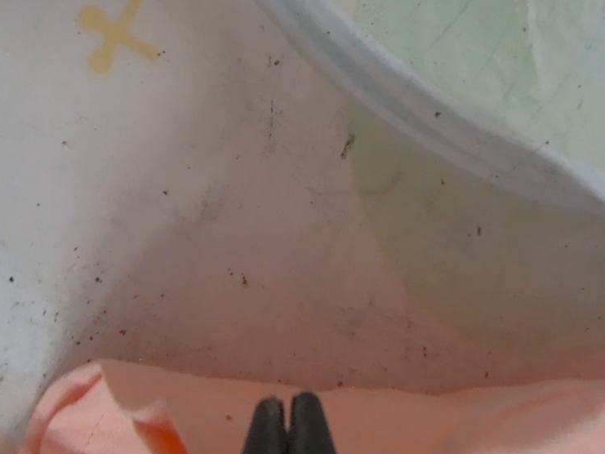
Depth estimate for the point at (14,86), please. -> approximately 14.8cm
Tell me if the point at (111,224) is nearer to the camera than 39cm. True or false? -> true
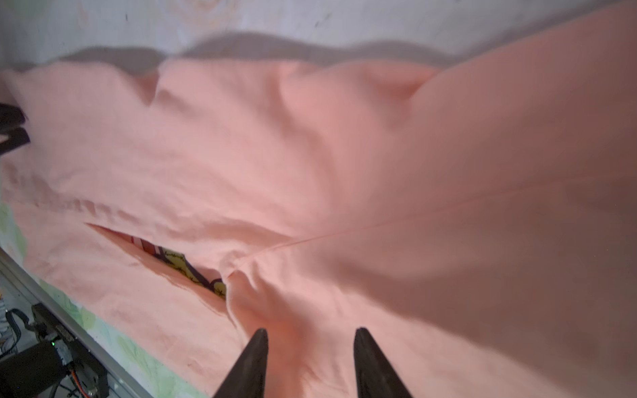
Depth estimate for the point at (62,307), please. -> approximately 32.1cm
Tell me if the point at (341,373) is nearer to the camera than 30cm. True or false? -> true
